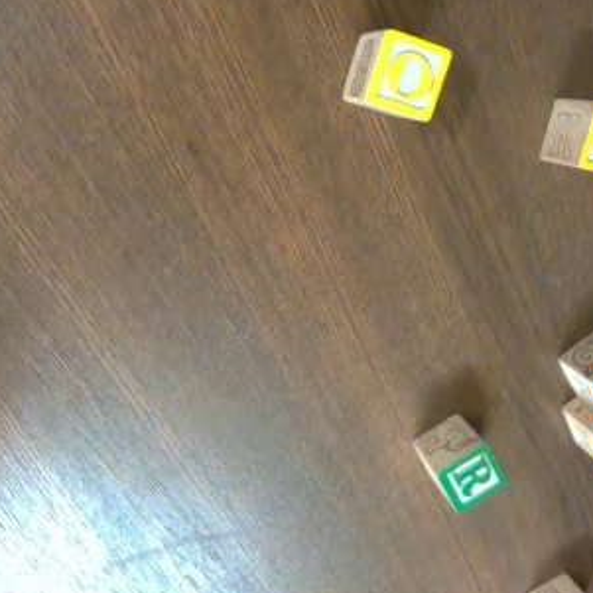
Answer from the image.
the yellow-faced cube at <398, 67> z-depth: 0.26 metres
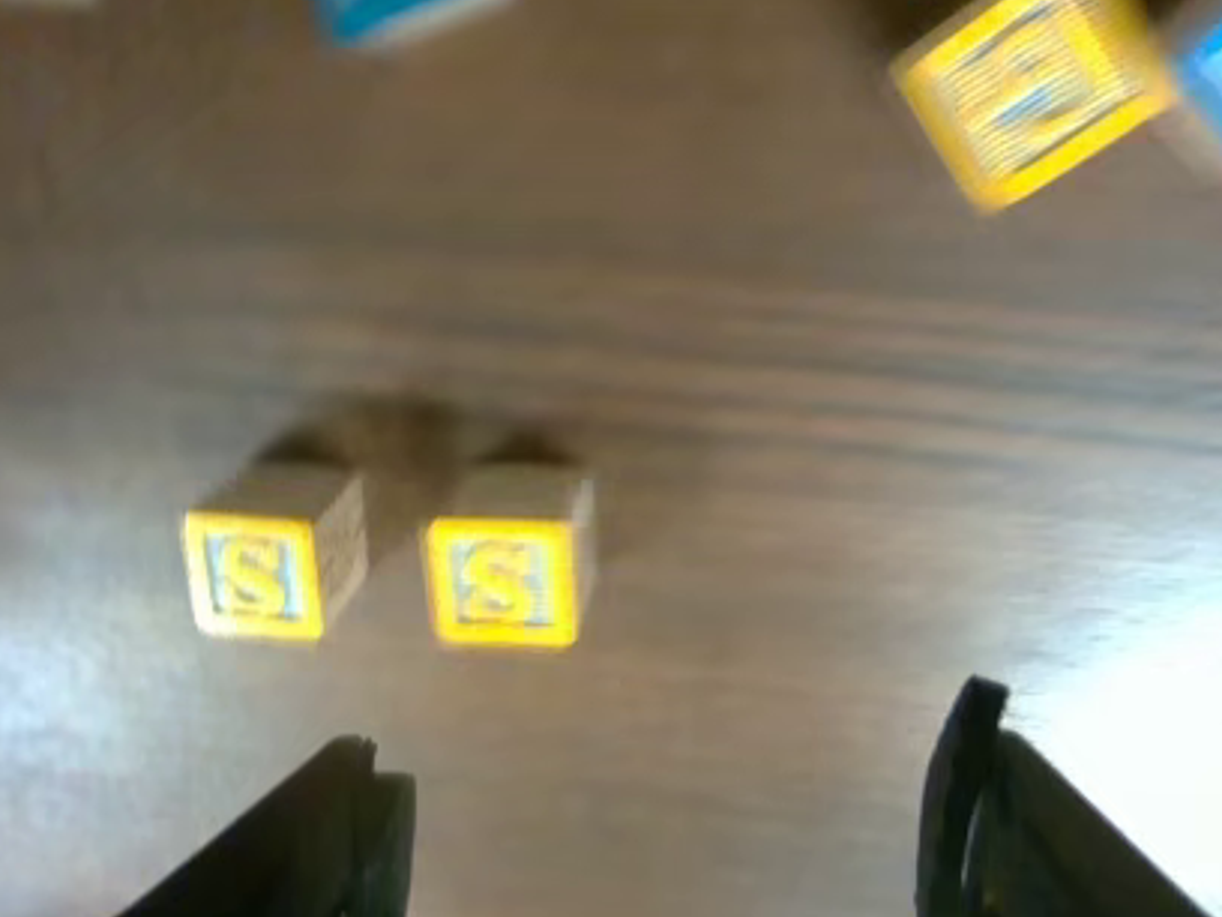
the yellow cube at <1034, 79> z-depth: 0.16 metres
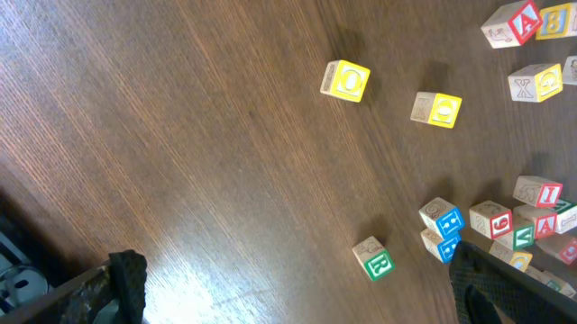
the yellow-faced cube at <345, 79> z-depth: 0.26 metres
